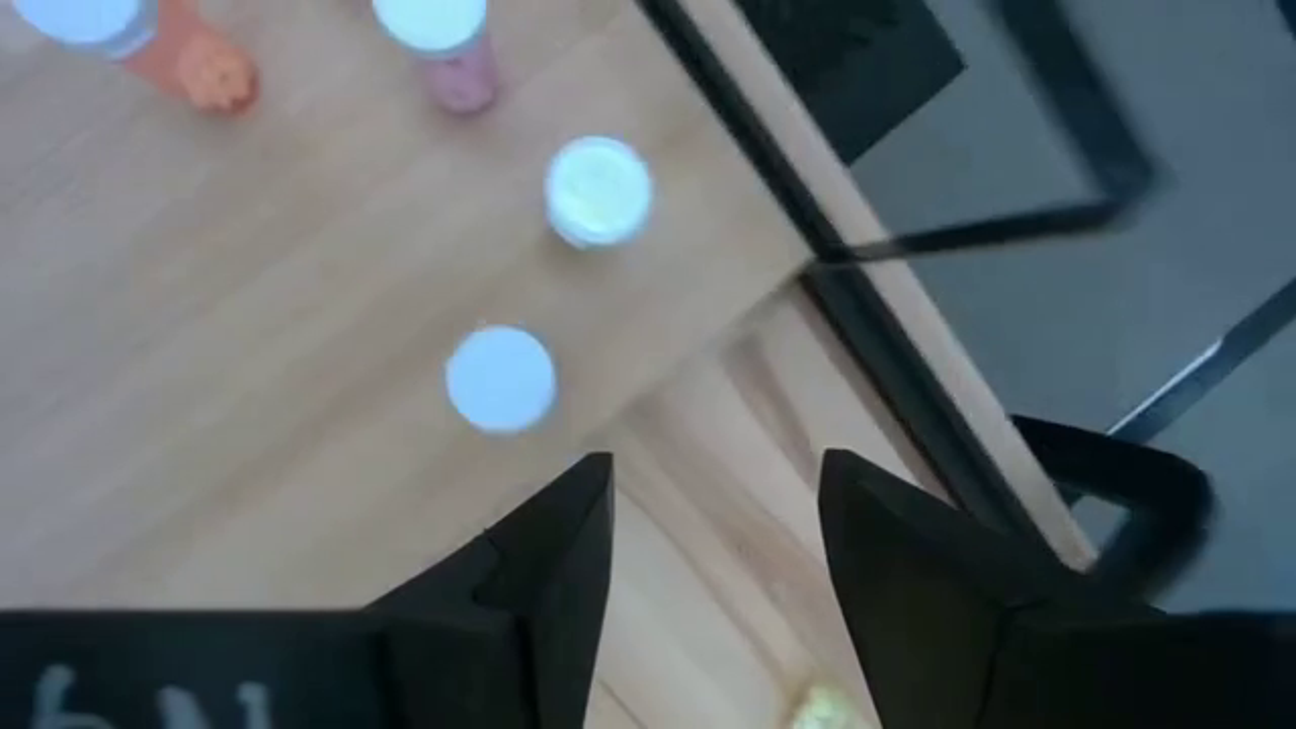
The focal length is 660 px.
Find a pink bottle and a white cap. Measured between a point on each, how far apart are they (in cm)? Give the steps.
Pink bottle: at (448, 53), depth ≈ 15.9 cm
White cap: at (600, 179), depth ≈ 16.3 cm
Gap across the image ≈ 4.7 cm
Depth gap = 16.3 − 15.9 = 0.4 cm
Distance = √(gap across the image² + depth gap²) = √(4.7² + 0.4²) = 4.7 cm
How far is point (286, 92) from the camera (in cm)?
20.5
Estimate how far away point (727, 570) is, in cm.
29.3
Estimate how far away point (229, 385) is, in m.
0.210
